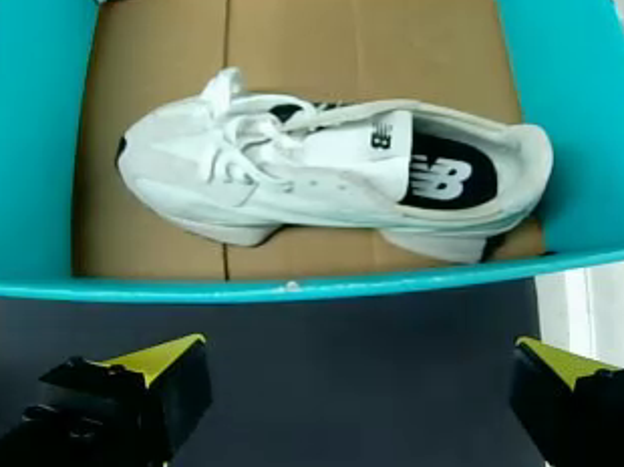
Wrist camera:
How far away does the spot at pixel (494, 176) sit from the point where this was shot?
0.275 m

Give me the depth of the spot at pixel (242, 347).
0.318 m

The spot at pixel (552, 35) to the spot at pixel (423, 149), how far?
0.137 m

Checking: how far is the spot at pixel (538, 25) from my camera right now?
0.271 m

Camera-to-spot at pixel (423, 149) range?
0.279 m

